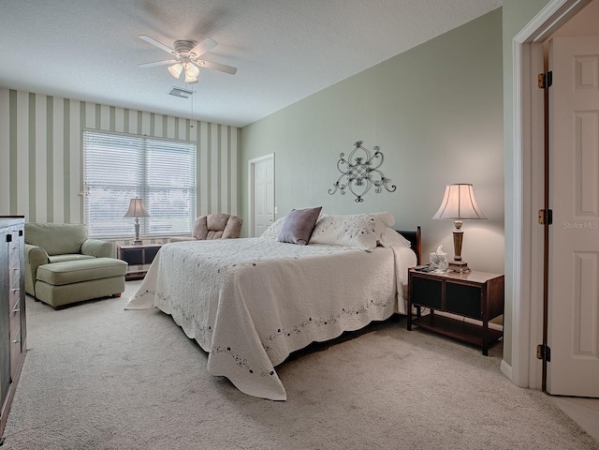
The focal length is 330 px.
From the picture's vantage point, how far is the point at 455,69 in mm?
3010

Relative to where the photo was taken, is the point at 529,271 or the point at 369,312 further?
the point at 369,312

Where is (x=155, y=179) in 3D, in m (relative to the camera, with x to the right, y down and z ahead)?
(-2.48, -0.78, 5.64)

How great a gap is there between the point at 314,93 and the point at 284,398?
4045 mm

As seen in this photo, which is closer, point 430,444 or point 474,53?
point 430,444

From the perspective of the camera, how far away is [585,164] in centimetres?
177

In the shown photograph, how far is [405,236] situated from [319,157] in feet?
6.06

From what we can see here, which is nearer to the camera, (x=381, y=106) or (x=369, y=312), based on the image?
(x=369, y=312)

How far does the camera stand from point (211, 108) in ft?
17.4

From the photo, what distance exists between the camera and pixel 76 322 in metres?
3.04

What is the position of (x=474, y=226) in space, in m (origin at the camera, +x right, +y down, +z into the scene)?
(1.54, 0.01, 2.88)

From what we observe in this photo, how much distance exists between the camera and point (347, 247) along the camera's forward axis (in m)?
2.91

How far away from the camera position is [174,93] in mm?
4367

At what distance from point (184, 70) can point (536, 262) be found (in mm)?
3526

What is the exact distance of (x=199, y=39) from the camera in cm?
316

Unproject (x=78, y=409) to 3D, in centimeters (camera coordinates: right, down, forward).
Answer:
(-112, 93, 165)

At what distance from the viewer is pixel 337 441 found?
1.43 m

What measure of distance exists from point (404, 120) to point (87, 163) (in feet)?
15.2

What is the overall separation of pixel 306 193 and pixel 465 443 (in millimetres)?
3780

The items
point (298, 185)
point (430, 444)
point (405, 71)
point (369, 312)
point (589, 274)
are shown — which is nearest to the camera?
point (430, 444)

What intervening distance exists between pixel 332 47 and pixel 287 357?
2958mm

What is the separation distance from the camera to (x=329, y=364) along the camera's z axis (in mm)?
2191

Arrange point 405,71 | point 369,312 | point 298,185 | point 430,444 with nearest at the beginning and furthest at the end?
point 430,444
point 369,312
point 405,71
point 298,185
